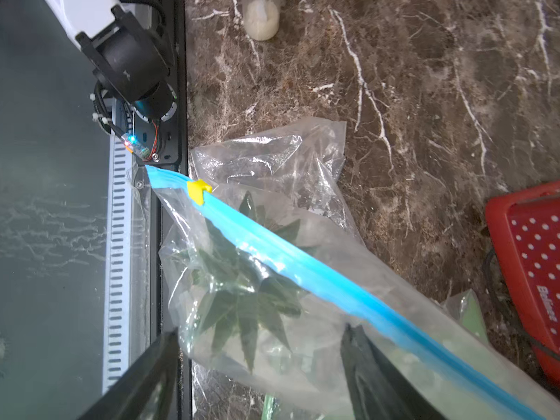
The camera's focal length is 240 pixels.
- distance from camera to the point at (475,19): 472 mm.
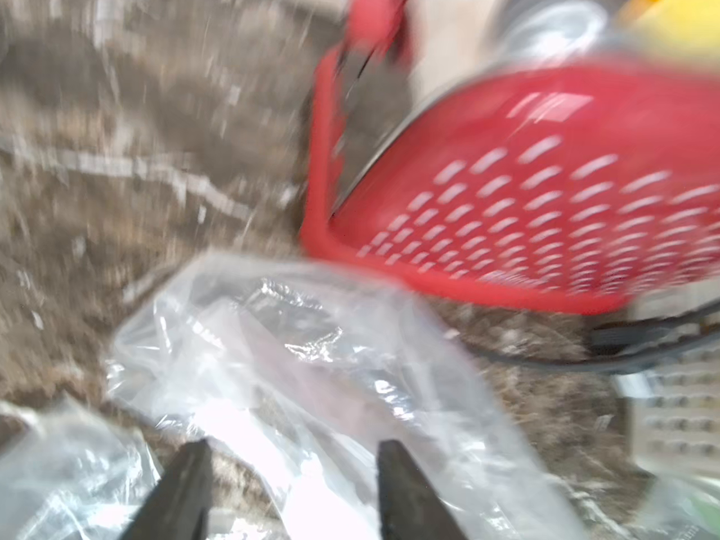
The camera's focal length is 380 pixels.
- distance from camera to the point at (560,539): 302 mm.
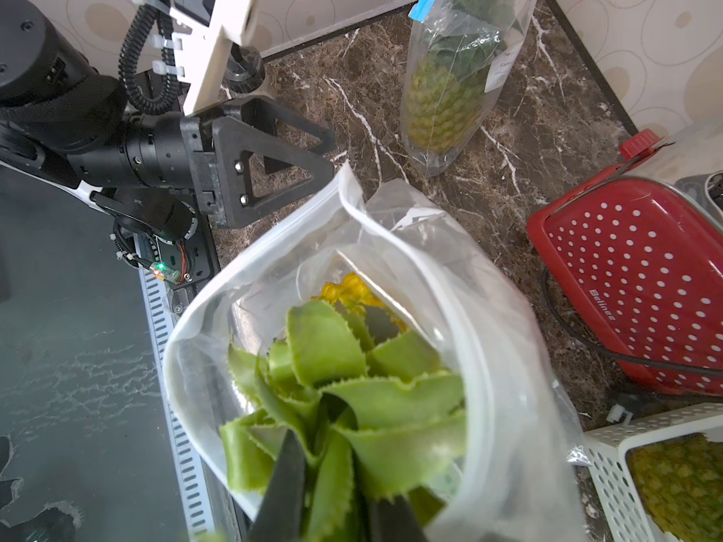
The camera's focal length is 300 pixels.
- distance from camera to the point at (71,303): 455 mm.
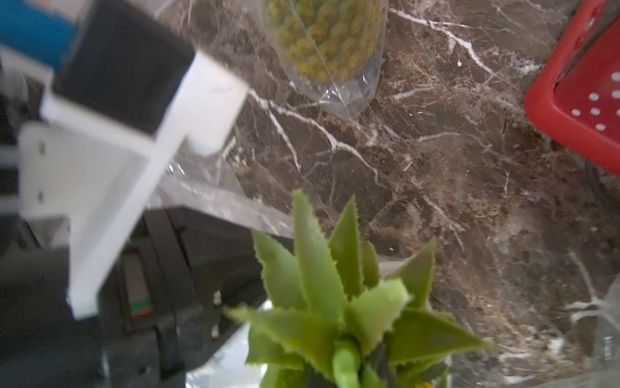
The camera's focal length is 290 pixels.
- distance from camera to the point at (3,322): 105 mm.
